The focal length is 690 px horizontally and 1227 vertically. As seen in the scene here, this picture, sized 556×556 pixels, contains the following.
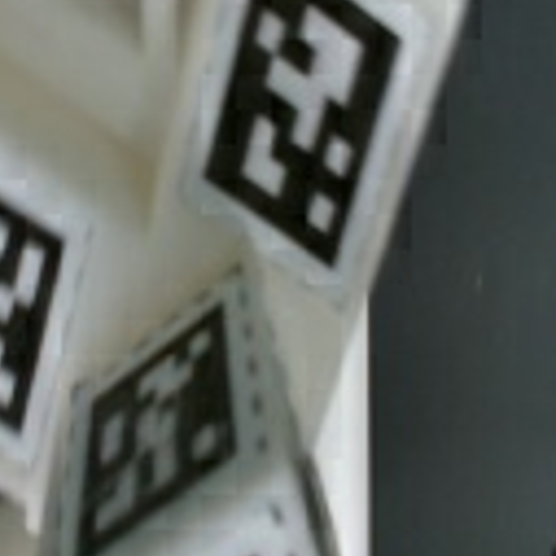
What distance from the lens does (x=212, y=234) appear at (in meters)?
0.10

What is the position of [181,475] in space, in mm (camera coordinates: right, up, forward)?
(-11, -13, 81)

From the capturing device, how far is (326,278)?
0.344 feet

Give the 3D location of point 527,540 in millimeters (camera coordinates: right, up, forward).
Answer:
(86, -51, 252)

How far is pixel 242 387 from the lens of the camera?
0.08 m

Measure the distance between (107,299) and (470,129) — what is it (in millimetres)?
137

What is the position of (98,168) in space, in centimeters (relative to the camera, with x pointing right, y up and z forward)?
(-2.6, 0.9, 9.9)

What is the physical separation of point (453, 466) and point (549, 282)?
4.5 centimetres

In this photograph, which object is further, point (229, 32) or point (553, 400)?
point (553, 400)

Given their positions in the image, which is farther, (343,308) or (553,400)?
(553,400)

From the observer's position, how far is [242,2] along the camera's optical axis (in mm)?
93

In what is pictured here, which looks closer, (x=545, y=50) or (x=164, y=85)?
(x=164, y=85)

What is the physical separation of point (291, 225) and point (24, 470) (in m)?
0.05

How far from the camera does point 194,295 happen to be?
0.10m

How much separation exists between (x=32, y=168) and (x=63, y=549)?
31mm

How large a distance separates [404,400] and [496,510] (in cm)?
4.4

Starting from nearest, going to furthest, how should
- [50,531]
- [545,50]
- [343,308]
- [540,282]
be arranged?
[50,531], [343,308], [545,50], [540,282]

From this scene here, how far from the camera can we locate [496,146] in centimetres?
21.0

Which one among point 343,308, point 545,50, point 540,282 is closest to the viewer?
point 343,308

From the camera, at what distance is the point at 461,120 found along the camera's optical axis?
207 millimetres

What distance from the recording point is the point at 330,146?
0.10m

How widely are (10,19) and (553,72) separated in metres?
0.16

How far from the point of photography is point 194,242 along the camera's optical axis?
0.330 ft
